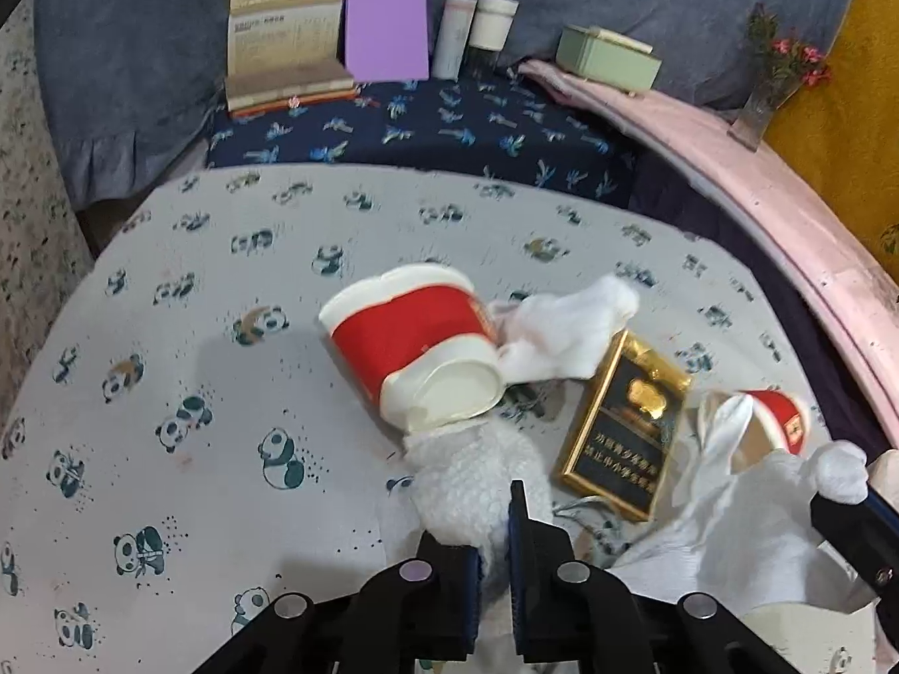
Input: Ignore everything else; how wide is the red-and-white paper cup seen at [414, 333]?
[1] 70 mm
[2] 148 mm
Output: 1
Input: How far is it from the lilac card seen at [385, 45] over to the white tissue seen at [551, 336]?
[1] 737 mm
[2] 498 mm
[3] 1091 mm
Output: 1
Input: Please tell me the depth of the white tissue seen at [551, 336] as seen from the camera.
[1] 285 mm
[2] 139 mm
[3] 98 mm
[4] 199 mm
Output: 4
